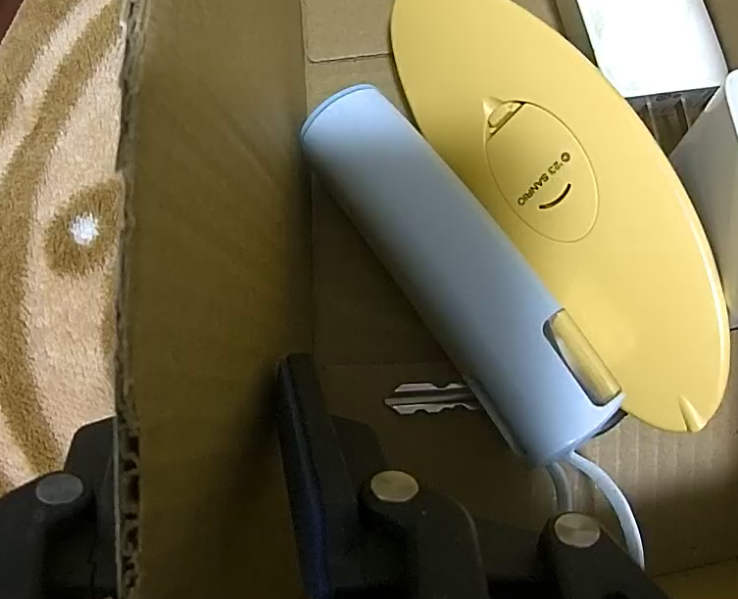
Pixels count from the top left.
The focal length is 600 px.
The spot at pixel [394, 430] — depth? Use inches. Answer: Around 6.5 inches
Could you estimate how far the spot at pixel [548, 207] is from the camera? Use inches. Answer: Around 5.7 inches
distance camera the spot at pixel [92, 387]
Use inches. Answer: Around 7.6 inches
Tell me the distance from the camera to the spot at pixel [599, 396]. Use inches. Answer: Around 5.1 inches
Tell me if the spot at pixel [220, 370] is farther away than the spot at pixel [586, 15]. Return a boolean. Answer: False
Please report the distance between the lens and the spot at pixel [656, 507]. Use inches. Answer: Around 6.0 inches
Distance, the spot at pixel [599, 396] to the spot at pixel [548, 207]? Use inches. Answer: Around 1.9 inches
